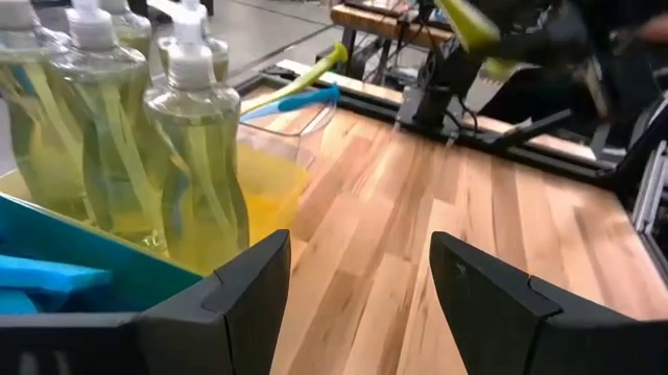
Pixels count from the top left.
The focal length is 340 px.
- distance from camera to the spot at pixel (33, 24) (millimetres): 249
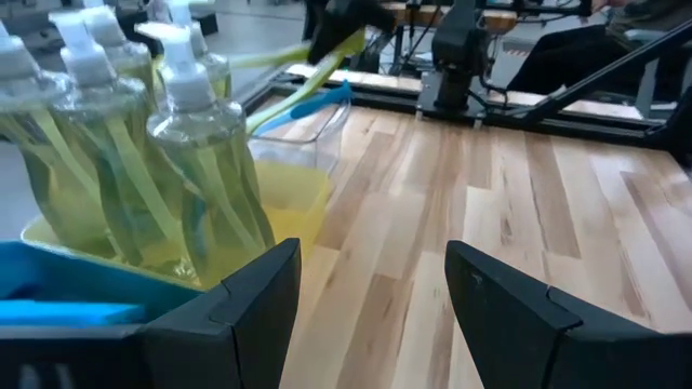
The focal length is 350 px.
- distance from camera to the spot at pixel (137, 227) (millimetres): 334
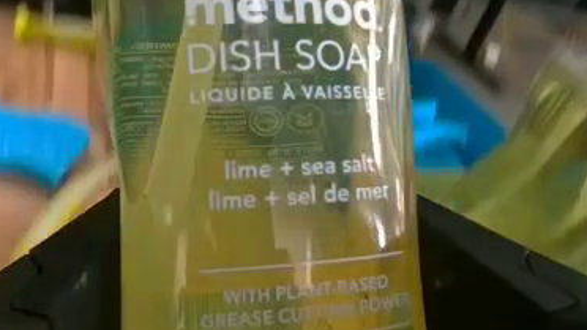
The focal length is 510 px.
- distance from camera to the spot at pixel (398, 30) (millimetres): 88
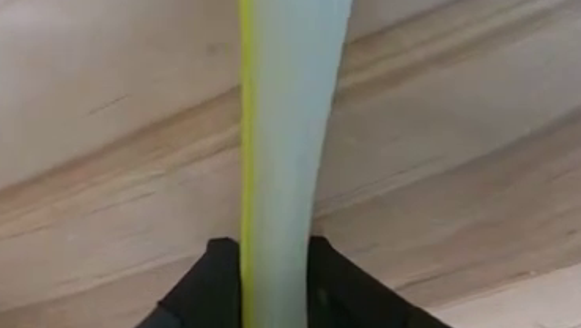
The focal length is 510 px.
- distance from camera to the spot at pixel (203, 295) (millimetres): 76
